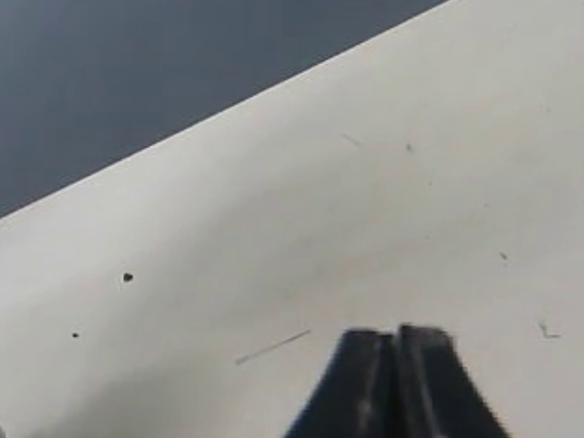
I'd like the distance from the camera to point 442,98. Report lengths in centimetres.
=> about 56.1 cm
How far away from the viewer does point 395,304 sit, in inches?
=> about 17.3 in
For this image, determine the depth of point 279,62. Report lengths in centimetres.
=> about 100.1 cm
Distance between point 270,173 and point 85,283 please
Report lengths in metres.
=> about 0.141 m
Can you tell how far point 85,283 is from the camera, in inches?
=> about 24.8 in
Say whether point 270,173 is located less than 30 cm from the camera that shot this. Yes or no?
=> no
